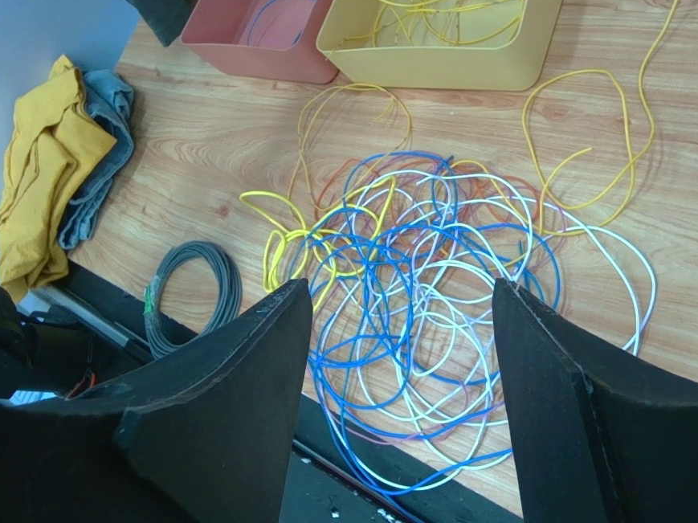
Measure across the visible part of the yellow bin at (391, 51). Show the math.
Physical size ≈ 19.2 cm
Edge pixels: (326, 17), (557, 17)
Size in pixels = 557 - 326 = 231 px
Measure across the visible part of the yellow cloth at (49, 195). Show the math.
Physical size ≈ 26.9 cm
Edge pixels: (31, 288), (76, 68)
Size in pixels = √((76 - 31)² + (288 - 68)²) = 225 px
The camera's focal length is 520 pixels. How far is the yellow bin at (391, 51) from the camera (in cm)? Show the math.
Distance = focal length · physical size / size in pixels = 520 · 19.2 / 231 = 43.2 cm
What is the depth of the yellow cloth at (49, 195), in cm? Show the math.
Distance = focal length · physical size / size in pixels = 520 · 26.9 / 225 = 62.2 cm
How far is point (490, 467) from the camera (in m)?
0.319
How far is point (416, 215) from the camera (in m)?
0.402
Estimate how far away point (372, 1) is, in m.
0.486
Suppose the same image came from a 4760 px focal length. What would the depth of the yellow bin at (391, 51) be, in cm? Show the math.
Distance = focal length · physical size / size in pixels = 4760 · 19.2 / 231 = 395.6 cm
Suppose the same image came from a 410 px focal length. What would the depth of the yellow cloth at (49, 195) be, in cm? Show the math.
Distance = focal length · physical size / size in pixels = 410 · 26.9 / 225 = 49.0 cm
